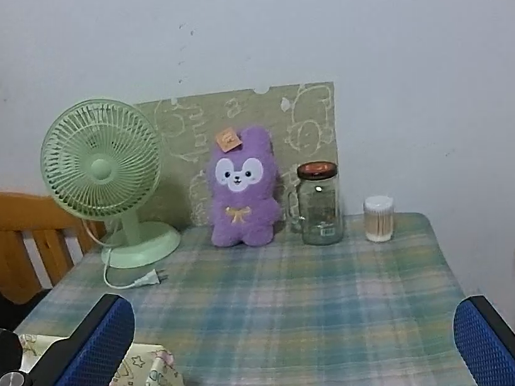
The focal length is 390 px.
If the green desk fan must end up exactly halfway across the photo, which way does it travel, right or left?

Right.

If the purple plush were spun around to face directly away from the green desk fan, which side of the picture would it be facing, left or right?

Right.

